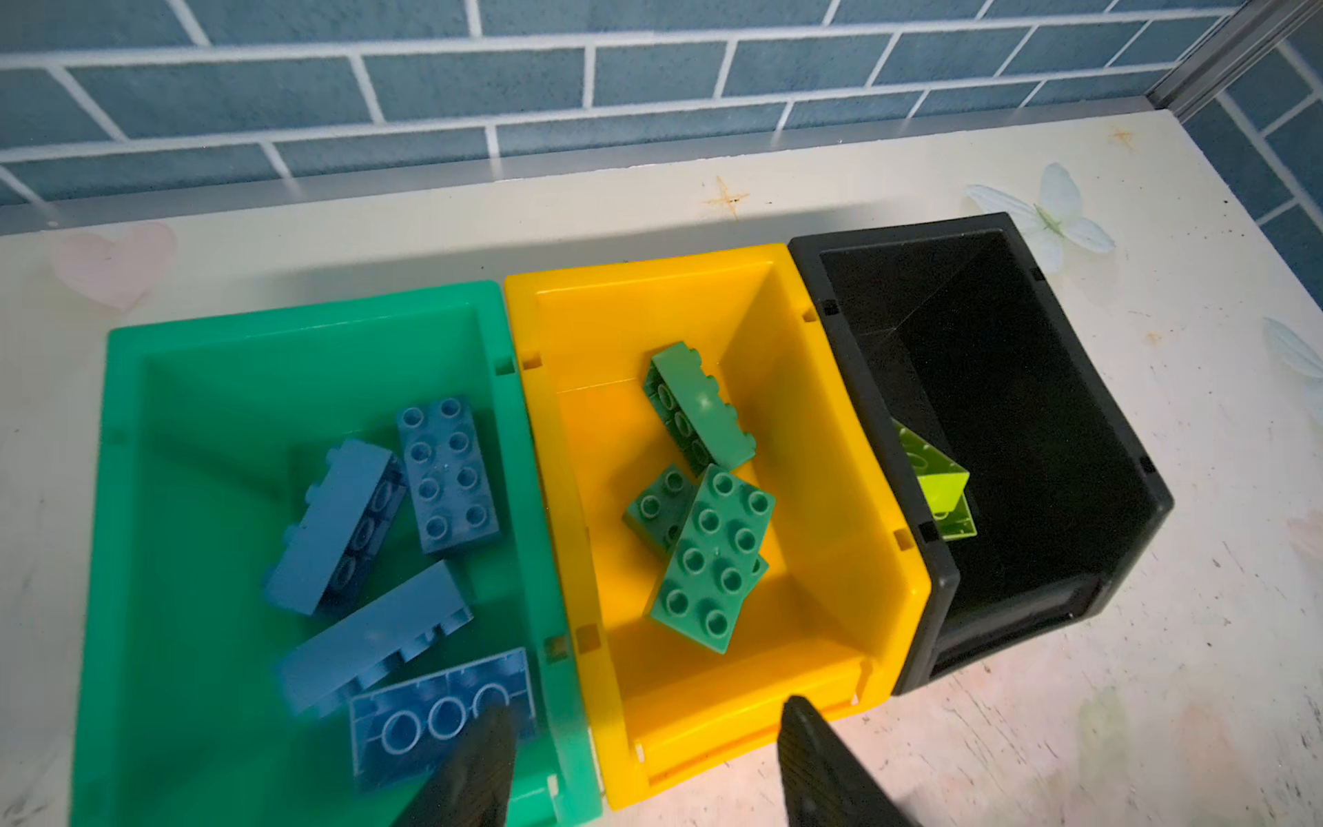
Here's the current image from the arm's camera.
Q1. Identify the one closer to the camera: the light blue lego located at (438,437) or the yellow bin located at (682,704).
A1. the yellow bin

Q2. Identify the one closer to the camera: the black bin located at (958,351) or the blue brick located at (333,544).
A2. the blue brick

Q3. The length of the light blue lego located at (438,437) is what? Round it.
A3. 6 cm

Q4. need width of the blue brick located at (333,544)
Round it.
A4. 3 cm

